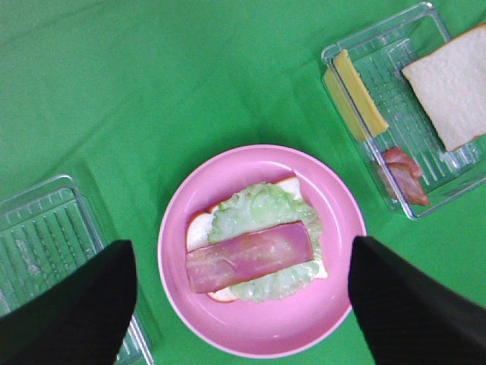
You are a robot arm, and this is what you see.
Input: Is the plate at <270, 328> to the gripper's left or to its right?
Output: Right for the plate at <270, 328>.
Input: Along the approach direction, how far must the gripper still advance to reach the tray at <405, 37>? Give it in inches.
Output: The tray at <405, 37> is 14.5 inches ahead.
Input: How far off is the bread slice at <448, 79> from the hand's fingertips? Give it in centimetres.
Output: It measures 37.0 centimetres.
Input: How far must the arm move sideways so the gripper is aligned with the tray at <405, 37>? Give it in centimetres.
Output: Looks like 20.0 centimetres right.
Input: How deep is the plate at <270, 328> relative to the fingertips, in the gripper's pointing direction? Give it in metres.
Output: 0.199 metres ahead.
